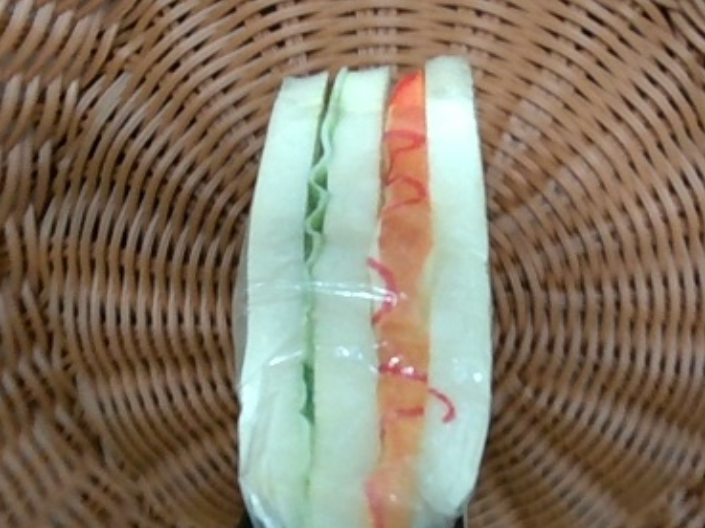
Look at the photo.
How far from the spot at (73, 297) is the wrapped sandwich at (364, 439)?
13.7cm
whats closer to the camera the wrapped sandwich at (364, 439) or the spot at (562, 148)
the wrapped sandwich at (364, 439)
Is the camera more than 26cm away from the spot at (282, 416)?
no
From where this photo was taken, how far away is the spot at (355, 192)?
14.7cm
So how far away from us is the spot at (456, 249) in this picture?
14.1cm
